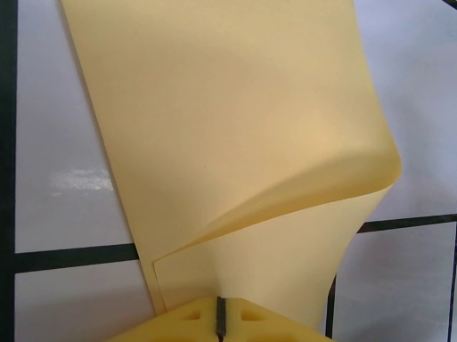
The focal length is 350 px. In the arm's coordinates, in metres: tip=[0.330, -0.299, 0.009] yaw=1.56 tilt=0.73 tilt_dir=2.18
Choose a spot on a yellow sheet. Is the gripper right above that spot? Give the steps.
Yellow sheet: pixel (251, 151)
Going straight down, the gripper lands at: (215, 312)
Gap right in the image ≈ 0.013 m
Gap up in the image ≈ 0.044 m
Image right, in the arm's axes = (cos(yaw), sin(yaw)) = (cos(1.56), sin(1.56)) = (0.011, 1.000)
Image up, in the arm's axes = (-sin(yaw), cos(yaw)) = (-1.000, 0.011)
Move = gap right · image right + gap up · image up = 0.013 · (0.011, 1.000) + 0.044 · (-1.000, 0.011) = (-0.044, 0.013) m
Goal = tip + move = (0.330, -0.299) + (-0.044, 0.013) = (0.286, -0.286) m
Length of the move = √((-0.044)² + 0.013²) = 0.046 m
Lined up (within 0.02 m)? 0.046 ≥ 0.02, so no
